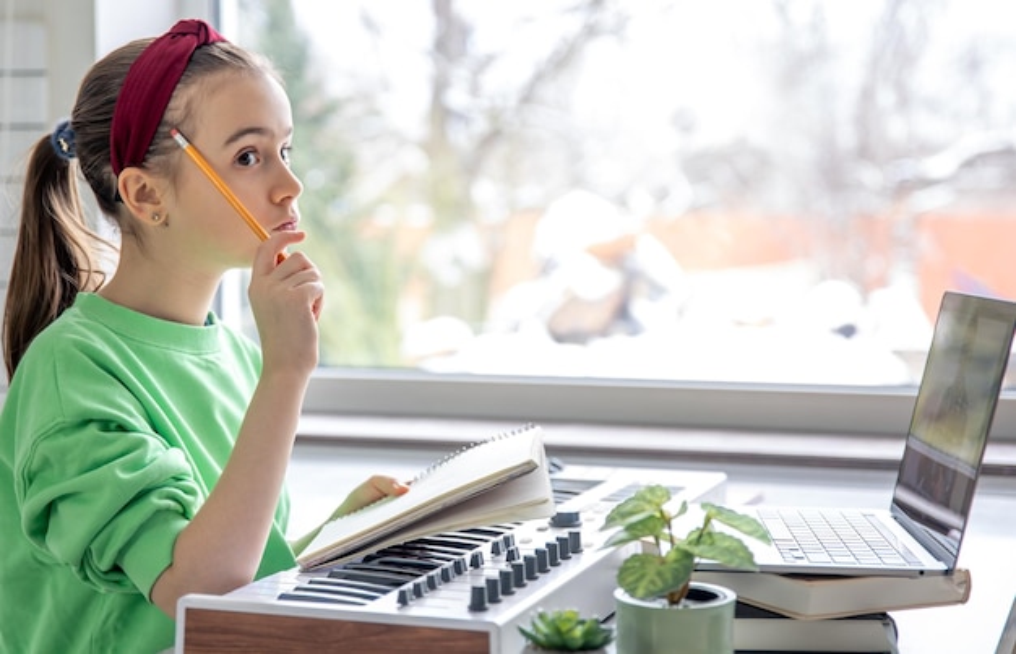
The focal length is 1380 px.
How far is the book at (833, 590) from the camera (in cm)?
106.2
